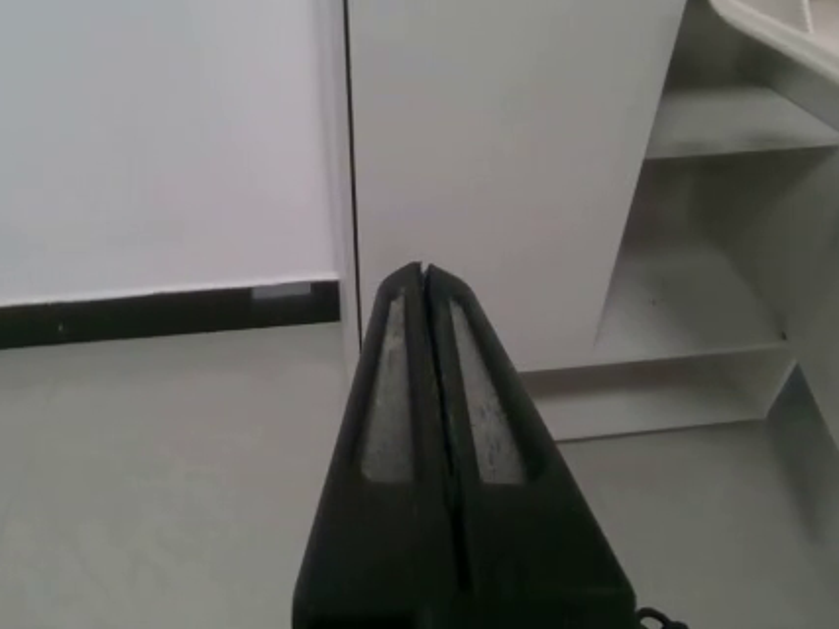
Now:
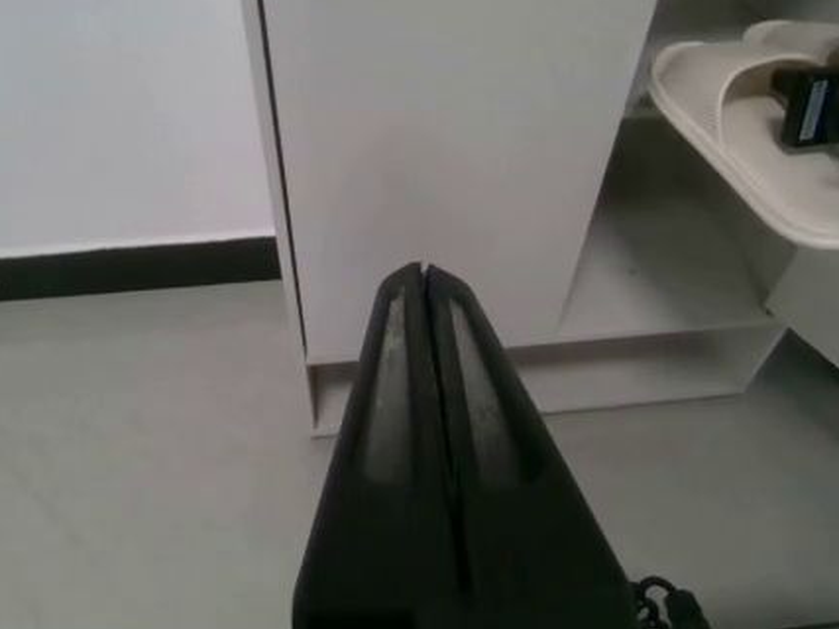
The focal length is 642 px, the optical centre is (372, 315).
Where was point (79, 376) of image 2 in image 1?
[140, 410]
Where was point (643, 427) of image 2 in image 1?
[672, 451]
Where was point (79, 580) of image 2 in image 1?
[148, 597]
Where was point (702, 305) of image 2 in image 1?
[721, 331]
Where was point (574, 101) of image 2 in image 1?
[606, 141]
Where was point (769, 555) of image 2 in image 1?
[803, 566]
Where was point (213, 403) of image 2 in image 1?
[267, 433]
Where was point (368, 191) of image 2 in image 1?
[429, 221]
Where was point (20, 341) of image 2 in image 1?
[83, 379]
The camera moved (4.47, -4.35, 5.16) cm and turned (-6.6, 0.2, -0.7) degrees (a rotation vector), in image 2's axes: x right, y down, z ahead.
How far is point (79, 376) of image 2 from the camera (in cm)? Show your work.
Same point in image 1: (140, 410)
Lens distortion: small
Corrected for the turn = (140, 410) rotated by (6.6, -0.2, 0.7) degrees = (139, 333)
Shift in x = 139 − 79 = 60 px
Pixels from centre = 139 − 372 = -233 px
Depth = (focal length × move right − pixels from centre × move ahead) / shift = (642 × 4.47 − (-233) × 5.16) / 60 = (2869.74 − (-1202.28)) / 60 = 4072.02 / 60 = 67.9 cm
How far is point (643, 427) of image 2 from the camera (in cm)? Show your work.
Same point in image 1: (672, 451)
Lens distortion: small
Corrected for the turn = (672, 451) rotated by (6.6, -0.2, 0.7) degrees = (663, 379)
Shift in y = 379 − 427 = -48 px
Pixels from centre = 379 − 315 = 64 px
Depth = (focal length × move down − pixels from centre × move ahead) / shift = (642 × (-4.35) − 64 × 5.16) / (-48) = (-2792.7 − 330.24) / (-48) = -3122.94 / (-48) = 65.1 cm
